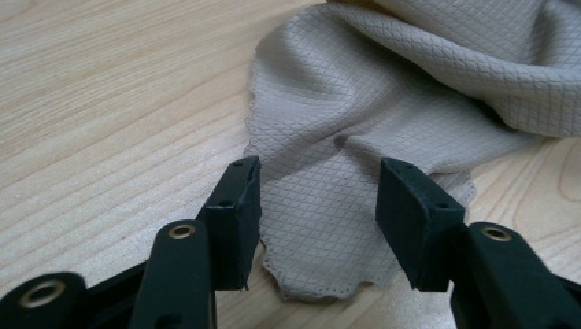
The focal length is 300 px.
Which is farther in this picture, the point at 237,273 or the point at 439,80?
the point at 439,80

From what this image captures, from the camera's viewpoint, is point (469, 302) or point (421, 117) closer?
point (469, 302)

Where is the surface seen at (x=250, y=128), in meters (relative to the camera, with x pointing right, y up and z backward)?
(-0.016, 0.014, -0.117)

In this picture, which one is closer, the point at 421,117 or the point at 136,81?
the point at 421,117

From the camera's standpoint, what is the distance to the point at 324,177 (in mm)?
103

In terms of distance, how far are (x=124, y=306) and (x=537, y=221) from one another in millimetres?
140

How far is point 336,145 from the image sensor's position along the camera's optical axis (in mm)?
109

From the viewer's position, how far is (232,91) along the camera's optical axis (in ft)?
0.449

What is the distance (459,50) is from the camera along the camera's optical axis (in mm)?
103

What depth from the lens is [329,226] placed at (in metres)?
0.094

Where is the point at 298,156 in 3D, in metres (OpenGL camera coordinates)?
(0.003, 0.003, -0.103)

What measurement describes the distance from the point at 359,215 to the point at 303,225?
0.72 inches

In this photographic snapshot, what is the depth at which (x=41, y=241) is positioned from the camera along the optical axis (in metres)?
0.103

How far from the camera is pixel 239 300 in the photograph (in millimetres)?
97

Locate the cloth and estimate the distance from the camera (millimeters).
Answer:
[329, 103], 107 millimeters

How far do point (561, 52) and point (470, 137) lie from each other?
52mm

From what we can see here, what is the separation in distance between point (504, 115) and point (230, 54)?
0.122 m

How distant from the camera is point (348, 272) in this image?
8.8 centimetres
